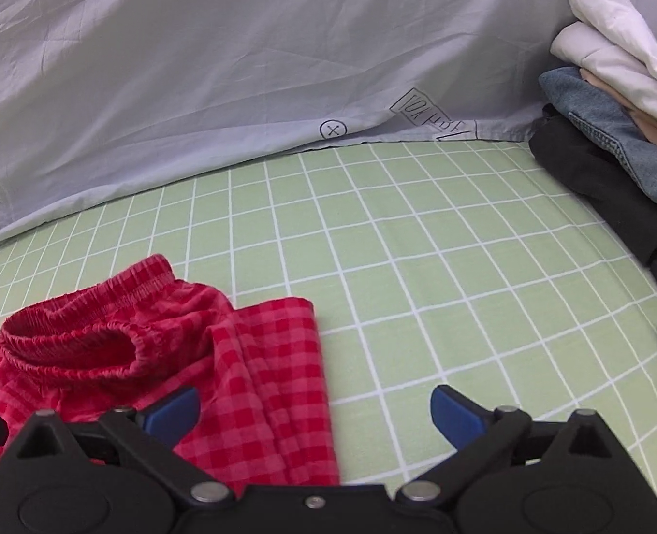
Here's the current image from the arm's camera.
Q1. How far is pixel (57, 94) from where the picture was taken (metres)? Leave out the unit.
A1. 0.273

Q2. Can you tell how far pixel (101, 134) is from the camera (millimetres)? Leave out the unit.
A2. 328

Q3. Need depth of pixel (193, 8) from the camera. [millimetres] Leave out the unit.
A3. 267

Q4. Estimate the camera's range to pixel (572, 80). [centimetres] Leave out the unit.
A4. 26.9

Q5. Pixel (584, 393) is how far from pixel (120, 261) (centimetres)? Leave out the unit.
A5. 37.3

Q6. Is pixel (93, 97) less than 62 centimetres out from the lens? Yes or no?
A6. Yes

